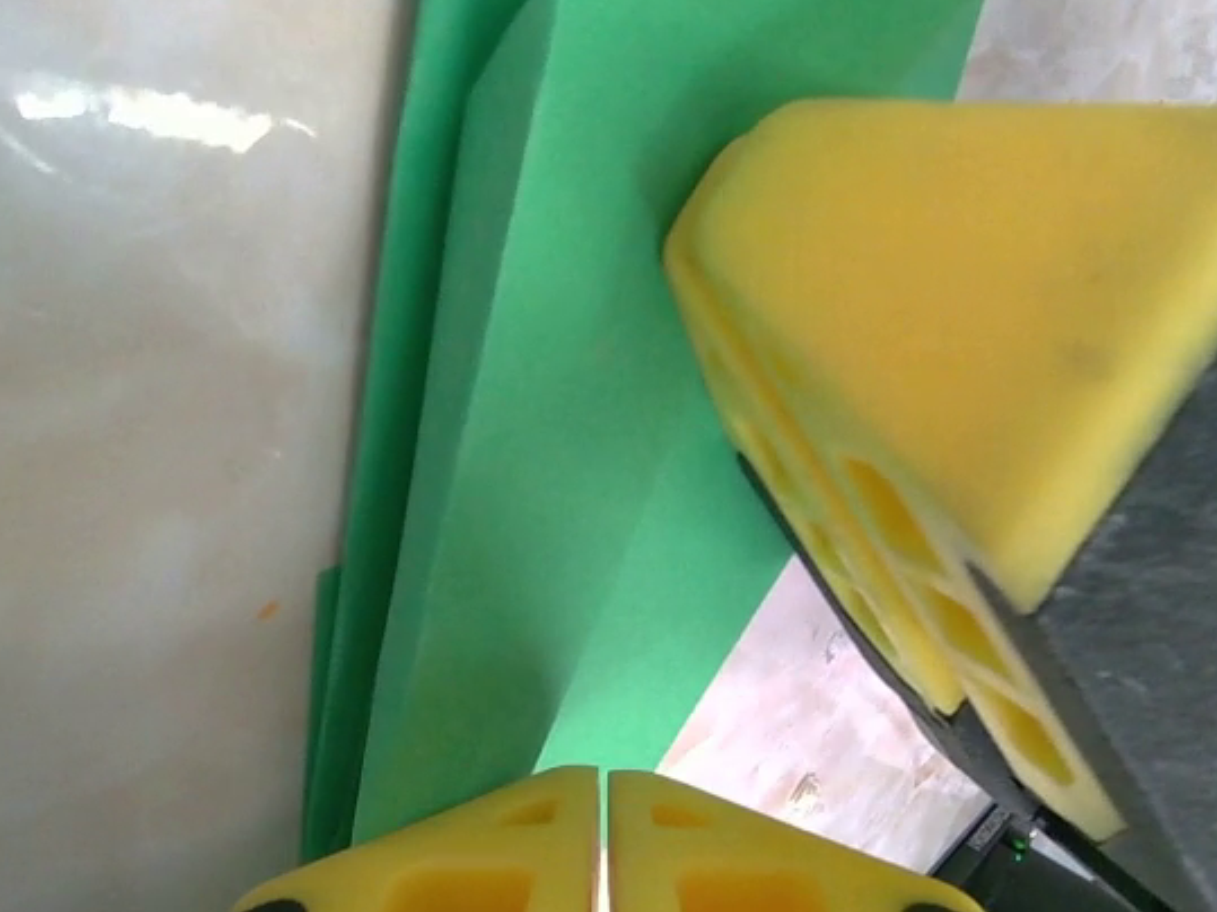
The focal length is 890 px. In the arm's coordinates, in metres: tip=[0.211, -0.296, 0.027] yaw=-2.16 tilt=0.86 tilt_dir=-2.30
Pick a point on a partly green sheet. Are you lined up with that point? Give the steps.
Partly green sheet: pixel (592, 551)
Going straight down, the gripper lands at: (545, 765)
Offset right in the image ≈ 0.006 m
Offset up in the image ≈ 0.027 m
Image right, in the arm's axes = (cos(yaw), sin(yaw)) = (cos(-2.16), sin(-2.16)) = (-0.556, -0.831)
Image up, in the arm's axes = (-sin(yaw), cos(yaw)) = (0.831, -0.556)
Move = offset right × image right + offset up × image up = 0.006 × (-0.556, -0.831) + 0.027 × (0.831, -0.556) = (0.019, -0.020) m
New position = tip + move = (0.211, -0.296) + (0.019, -0.020) = (0.230, -0.316) m
Length of the move = √(0.019² + (-0.020)²) = 0.028 m
Lined up (within 0.02 m)? 0.028 ≥ 0.02, so no
